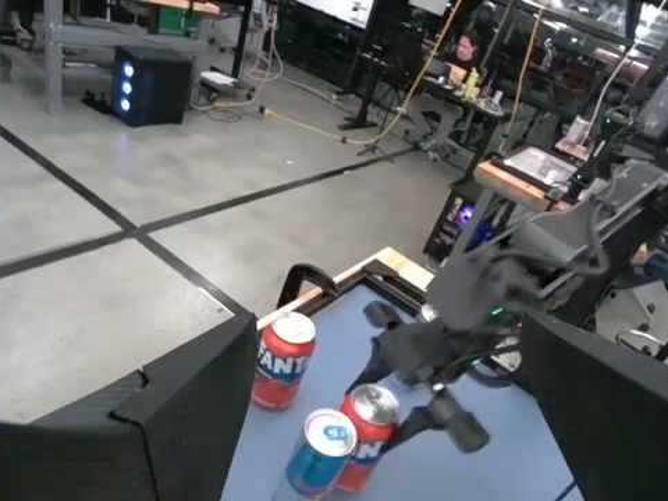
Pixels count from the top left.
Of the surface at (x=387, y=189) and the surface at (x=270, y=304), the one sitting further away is the surface at (x=387, y=189).
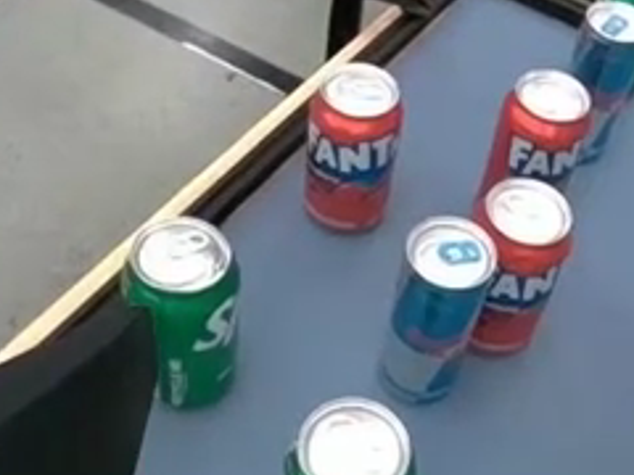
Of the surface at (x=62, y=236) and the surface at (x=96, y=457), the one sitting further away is the surface at (x=62, y=236).
